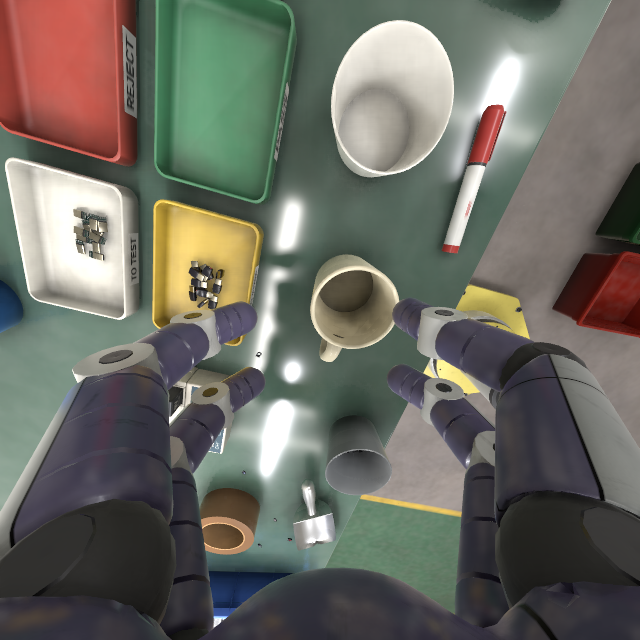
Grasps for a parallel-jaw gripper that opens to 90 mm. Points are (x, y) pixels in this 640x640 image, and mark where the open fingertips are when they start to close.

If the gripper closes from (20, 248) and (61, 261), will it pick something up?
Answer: Yes

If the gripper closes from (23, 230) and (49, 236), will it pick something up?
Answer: Yes

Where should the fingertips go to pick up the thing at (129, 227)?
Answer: [[119, 239], [151, 245]]

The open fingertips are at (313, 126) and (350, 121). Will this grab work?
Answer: Yes

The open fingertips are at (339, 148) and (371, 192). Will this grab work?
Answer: No

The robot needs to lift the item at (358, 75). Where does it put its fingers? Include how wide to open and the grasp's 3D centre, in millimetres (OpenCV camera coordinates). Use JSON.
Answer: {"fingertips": [[395, 97], [421, 18]], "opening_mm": 50, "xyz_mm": [71, -210, 197]}

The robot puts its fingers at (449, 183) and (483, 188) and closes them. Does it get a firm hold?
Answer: Yes

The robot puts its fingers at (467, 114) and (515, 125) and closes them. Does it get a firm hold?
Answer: No

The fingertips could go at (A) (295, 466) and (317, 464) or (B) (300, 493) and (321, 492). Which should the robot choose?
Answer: B

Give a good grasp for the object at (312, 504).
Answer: [[299, 489], [321, 487]]

